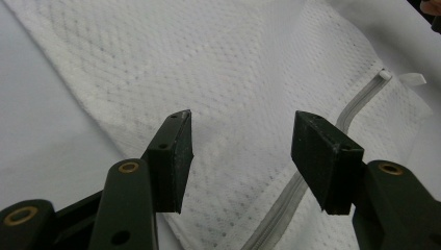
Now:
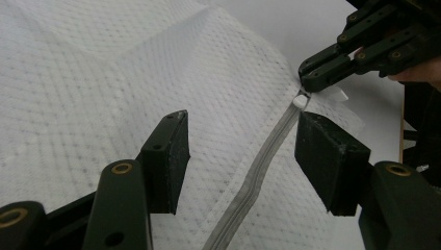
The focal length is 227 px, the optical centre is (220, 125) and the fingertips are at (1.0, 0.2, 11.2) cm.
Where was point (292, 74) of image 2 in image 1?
[377, 54]
